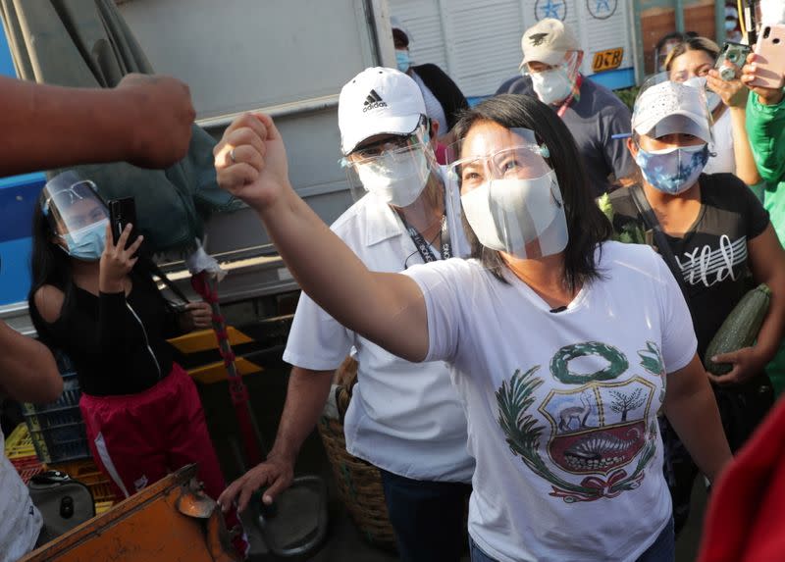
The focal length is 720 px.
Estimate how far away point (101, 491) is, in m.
3.70
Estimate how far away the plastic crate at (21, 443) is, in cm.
384.6
